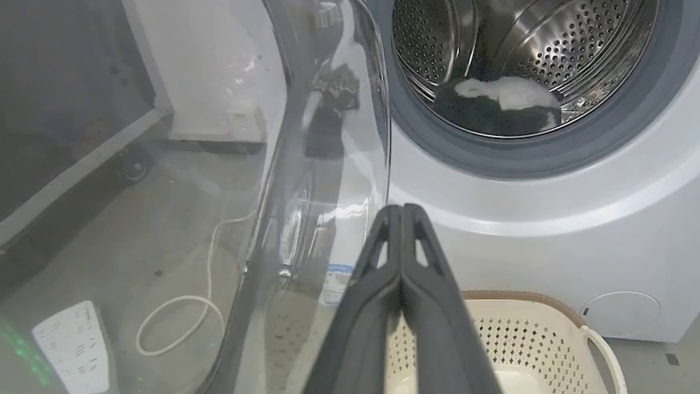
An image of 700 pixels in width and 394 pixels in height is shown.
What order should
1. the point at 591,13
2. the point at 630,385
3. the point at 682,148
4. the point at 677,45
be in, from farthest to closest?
the point at 591,13 > the point at 630,385 > the point at 682,148 > the point at 677,45

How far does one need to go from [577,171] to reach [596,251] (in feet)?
0.40

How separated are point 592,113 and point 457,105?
0.19 m

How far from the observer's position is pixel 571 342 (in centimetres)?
48.2

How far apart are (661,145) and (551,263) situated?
8.03 inches

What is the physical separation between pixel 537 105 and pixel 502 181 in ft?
0.56

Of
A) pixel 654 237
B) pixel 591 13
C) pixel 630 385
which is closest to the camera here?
pixel 654 237

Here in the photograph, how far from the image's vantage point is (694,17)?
1.027 feet

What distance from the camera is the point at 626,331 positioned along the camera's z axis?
21.66 inches

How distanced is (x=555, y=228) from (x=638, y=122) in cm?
16.2

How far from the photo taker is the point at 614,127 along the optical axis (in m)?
0.40

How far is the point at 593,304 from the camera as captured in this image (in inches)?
21.04

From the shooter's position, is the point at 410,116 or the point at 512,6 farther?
the point at 512,6

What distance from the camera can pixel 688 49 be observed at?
33.0 centimetres

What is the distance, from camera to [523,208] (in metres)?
0.49

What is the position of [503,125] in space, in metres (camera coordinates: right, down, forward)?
(0.224, -0.104, 0.551)

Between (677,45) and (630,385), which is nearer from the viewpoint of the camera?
(677,45)

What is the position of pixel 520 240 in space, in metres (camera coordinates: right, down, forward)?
(0.226, 0.060, 0.499)

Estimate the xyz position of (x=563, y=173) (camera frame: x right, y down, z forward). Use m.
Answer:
(0.260, -0.028, 0.448)

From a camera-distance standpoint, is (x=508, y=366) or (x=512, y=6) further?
(x=512, y=6)

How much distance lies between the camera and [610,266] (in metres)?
0.49

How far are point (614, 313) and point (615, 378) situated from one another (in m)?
0.18

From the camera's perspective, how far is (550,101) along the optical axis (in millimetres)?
560
